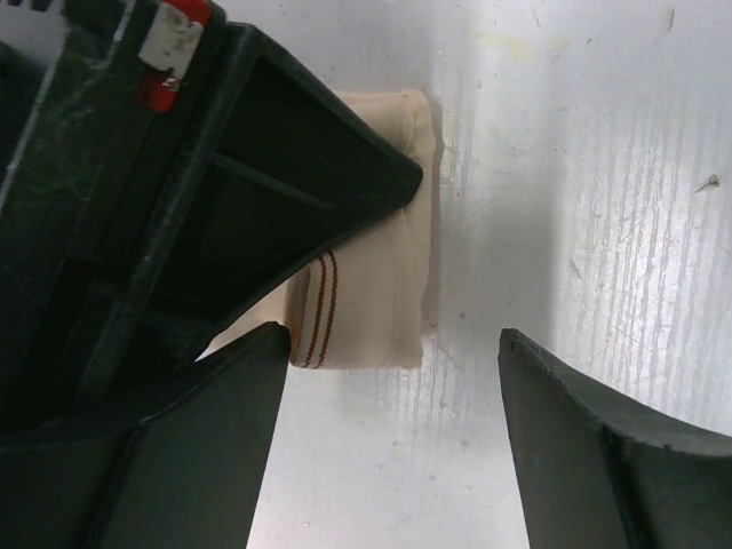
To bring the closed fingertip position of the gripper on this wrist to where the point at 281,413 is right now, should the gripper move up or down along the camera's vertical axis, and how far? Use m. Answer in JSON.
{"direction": "down", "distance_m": 0.039}

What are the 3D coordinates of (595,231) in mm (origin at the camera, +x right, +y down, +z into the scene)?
(76, -14, 157)

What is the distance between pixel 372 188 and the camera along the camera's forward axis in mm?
140

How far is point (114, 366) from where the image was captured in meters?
0.09

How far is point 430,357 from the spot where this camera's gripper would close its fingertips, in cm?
4.1

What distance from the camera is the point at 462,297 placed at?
0.17 m

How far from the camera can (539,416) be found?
0.10 meters

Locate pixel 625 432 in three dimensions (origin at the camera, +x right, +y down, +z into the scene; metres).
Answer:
(0.037, 0.023, 0.068)

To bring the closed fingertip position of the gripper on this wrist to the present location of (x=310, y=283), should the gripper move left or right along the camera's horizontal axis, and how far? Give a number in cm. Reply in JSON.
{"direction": "left", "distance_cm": 2.3}

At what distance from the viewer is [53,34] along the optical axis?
0.07 m

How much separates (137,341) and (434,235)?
0.10 meters

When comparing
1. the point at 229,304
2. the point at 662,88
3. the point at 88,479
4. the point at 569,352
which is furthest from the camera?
the point at 569,352

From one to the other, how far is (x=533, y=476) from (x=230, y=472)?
6.5cm

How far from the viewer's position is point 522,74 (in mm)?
154

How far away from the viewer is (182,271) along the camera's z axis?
0.352 feet

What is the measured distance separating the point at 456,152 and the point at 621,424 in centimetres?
11.3

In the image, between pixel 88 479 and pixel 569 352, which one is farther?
pixel 569 352

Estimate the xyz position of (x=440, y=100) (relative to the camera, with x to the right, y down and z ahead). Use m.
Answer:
(0.025, -0.058, 0.163)

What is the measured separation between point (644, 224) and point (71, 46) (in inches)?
6.05

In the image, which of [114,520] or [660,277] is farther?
[660,277]

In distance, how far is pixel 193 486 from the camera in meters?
0.09

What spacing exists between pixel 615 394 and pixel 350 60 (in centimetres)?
13.5

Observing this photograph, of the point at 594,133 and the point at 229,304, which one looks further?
the point at 594,133

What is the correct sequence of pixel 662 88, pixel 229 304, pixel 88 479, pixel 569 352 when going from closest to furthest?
pixel 88 479, pixel 229 304, pixel 662 88, pixel 569 352

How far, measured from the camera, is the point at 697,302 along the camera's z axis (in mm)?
152

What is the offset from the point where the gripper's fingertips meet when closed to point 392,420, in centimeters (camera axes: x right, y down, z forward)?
(0.3, 3.9, 4.5)

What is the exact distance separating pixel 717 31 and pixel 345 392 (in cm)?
17.3
